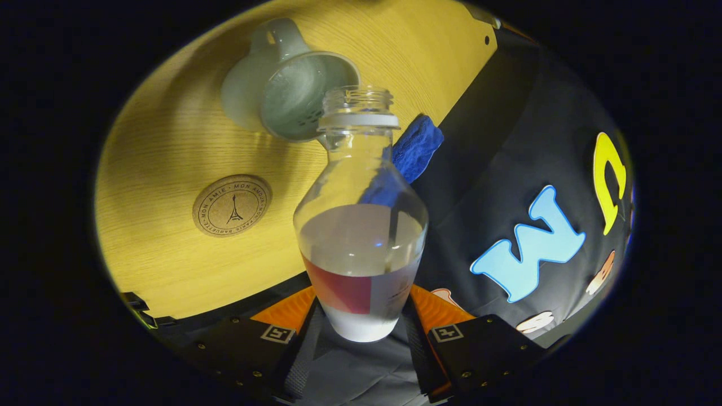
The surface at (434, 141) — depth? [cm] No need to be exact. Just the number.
40

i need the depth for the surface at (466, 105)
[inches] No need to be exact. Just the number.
14

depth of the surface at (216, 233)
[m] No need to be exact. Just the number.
0.19

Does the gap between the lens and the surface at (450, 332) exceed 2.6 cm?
Yes

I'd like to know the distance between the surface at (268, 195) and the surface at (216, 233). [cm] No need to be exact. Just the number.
10

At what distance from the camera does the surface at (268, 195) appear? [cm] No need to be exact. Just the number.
23

